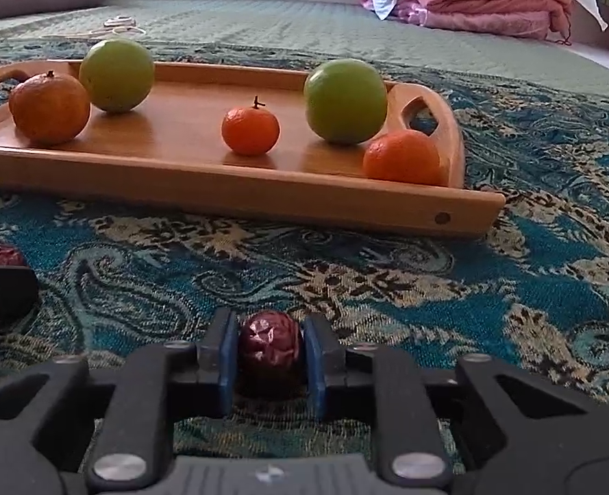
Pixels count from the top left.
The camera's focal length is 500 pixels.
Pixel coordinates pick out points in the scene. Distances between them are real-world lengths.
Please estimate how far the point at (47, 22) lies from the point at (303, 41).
Around 0.592 m
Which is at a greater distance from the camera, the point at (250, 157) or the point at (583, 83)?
The point at (583, 83)
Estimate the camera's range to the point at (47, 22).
Around 0.946 m
